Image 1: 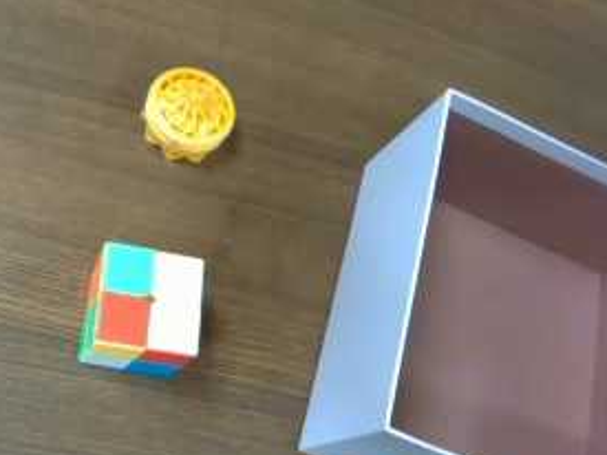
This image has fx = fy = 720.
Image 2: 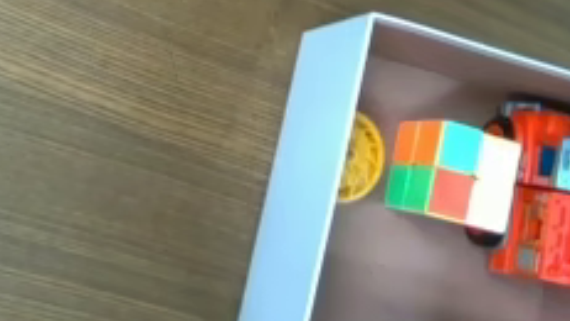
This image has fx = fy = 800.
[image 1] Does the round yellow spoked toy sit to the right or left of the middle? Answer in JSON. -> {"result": "left"}
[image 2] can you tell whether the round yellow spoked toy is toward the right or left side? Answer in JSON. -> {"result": "right"}
